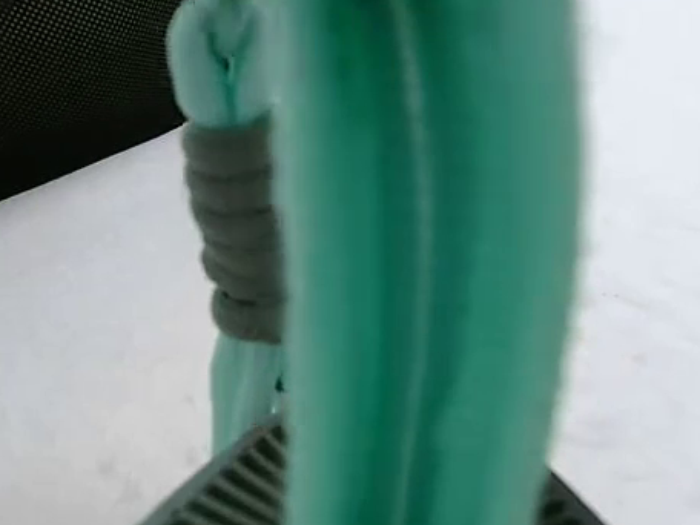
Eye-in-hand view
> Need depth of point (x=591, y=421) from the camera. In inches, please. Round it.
10 in.
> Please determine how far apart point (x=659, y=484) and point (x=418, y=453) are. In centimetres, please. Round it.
19 cm.
